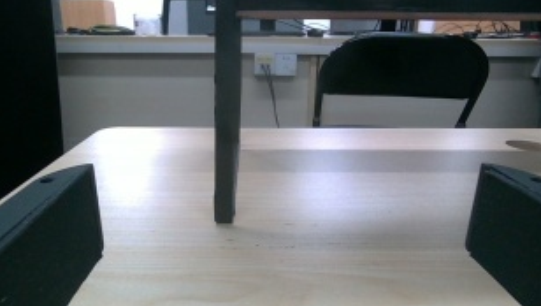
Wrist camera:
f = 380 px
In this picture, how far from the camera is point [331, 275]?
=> 9.0 inches
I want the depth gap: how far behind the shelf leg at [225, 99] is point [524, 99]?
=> 52.1 inches
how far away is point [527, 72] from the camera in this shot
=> 61.1 inches
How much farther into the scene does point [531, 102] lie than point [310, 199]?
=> 49.9 inches
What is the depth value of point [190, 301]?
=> 7.9 inches
